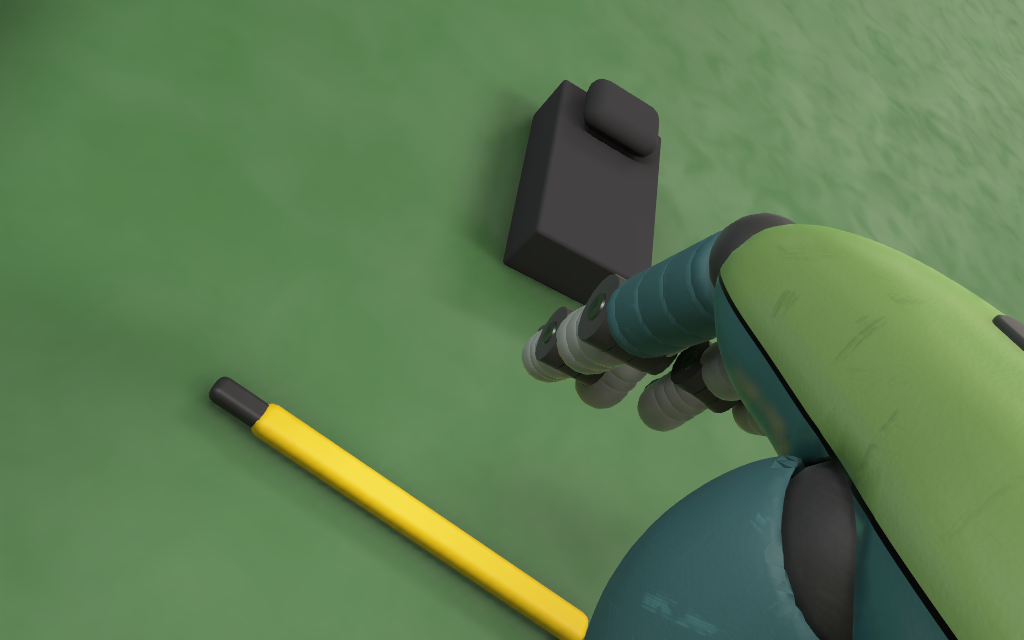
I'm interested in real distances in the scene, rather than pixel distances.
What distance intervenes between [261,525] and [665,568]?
0.678 ft

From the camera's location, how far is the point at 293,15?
388 millimetres

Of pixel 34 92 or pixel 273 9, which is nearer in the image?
pixel 34 92

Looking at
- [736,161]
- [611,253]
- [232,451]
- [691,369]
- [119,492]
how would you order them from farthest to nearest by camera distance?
[736,161] > [611,253] > [232,451] > [119,492] > [691,369]

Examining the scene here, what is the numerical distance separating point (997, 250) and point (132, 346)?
24.43 inches

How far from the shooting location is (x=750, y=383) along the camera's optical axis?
11.6cm

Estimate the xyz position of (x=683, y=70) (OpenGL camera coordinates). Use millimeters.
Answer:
(106, 154, -541)

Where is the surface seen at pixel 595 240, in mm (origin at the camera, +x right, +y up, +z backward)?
(36, 34, -379)

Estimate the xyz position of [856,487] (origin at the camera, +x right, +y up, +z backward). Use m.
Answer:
(0.036, -0.017, -0.090)

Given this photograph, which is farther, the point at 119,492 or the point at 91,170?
the point at 91,170

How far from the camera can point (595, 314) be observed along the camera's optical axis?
0.181m

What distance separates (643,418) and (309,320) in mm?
146

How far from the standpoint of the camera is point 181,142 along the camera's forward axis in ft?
1.077

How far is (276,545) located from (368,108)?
198 mm

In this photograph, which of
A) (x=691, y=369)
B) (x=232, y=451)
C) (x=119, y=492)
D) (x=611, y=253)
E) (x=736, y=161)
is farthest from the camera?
(x=736, y=161)

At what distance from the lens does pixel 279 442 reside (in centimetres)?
28.6

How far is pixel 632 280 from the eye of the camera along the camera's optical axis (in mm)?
172

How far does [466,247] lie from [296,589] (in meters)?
0.163

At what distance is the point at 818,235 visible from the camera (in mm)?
126

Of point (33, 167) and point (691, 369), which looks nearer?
point (691, 369)

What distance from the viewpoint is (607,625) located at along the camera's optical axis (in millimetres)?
108

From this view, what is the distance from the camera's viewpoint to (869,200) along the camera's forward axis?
0.590 meters

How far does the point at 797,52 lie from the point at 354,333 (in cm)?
45.1
